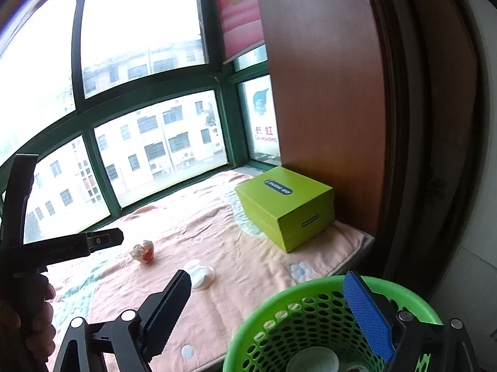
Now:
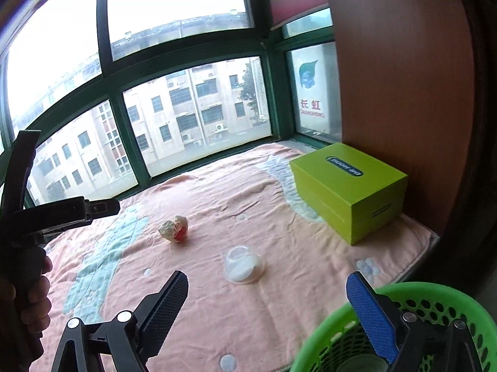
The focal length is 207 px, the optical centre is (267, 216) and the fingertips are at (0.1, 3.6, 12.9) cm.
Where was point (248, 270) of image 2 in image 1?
[201, 279]
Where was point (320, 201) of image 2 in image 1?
[259, 219]
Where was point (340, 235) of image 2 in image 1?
[278, 246]
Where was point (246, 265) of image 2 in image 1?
[200, 275]
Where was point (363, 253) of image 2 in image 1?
[296, 258]
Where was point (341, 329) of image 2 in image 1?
[272, 318]
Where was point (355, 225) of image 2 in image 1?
[286, 235]
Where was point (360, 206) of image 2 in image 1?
[286, 219]
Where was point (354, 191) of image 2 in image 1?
[283, 207]
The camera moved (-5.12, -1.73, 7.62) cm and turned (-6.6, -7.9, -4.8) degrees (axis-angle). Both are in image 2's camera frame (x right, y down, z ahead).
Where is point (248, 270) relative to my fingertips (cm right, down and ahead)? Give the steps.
Match in image 1: (201, 279)
Lens distortion: too large to triangulate
Estimated depth ≈ 31.3 cm
Right of the camera ≈ -2.9 cm
Down from the camera ≈ 8.5 cm
From the fingertips = (right, down, depth) − fingertips = (-2.9, 8.5, 31.3) − (0.1, 3.6, 12.9) = (-3.0, 4.9, 18.4) cm
Would closing now pinch that exact spot? no
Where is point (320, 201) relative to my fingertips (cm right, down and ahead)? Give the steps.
Match in image 1: (259, 219)
Lens distortion: small
Corrected for the turn = (259, 219) rotated by (6.6, 7.9, 4.8) degrees = (288, 196)
Parallax in x = 288 − 320 = -32 px
Pixels from centre = 288 − 267 = 21 px
Depth = (focal length × move right − pixels from centre × move ahead) ÷ parallax = (207 × (-5.12) − 21 × 7.62) ÷ (-32) = (-1059.84 − 160.02) ÷ (-32) = -1219.86 ÷ (-32) = 38.1 cm
Right of the camera ≈ 10.1 cm
Down from the camera ≈ -2.7 cm
From the fingertips = (right, down, depth) − fingertips = (10.1, -2.7, 38.1) − (0.1, 3.6, 12.9) = (10.0, -6.3, 25.2) cm
Would closing now pinch that exact spot? no
